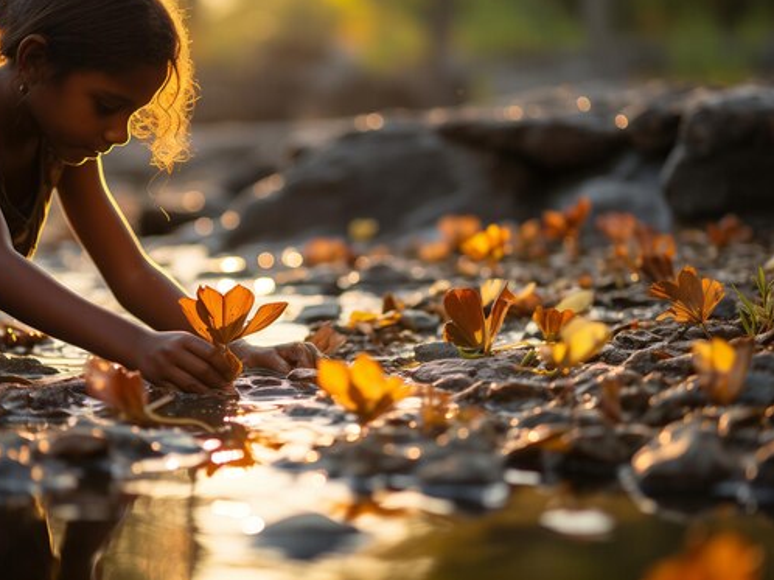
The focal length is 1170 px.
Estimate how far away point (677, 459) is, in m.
1.57
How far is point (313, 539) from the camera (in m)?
1.40
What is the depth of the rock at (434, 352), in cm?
268.2
